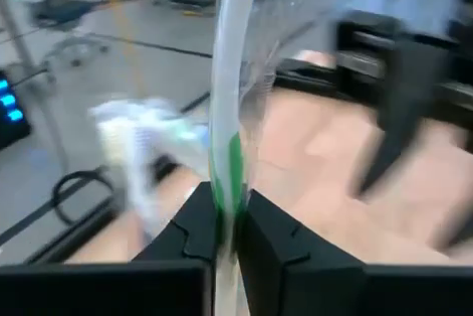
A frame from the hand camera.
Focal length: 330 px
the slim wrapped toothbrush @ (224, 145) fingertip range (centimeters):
3.1
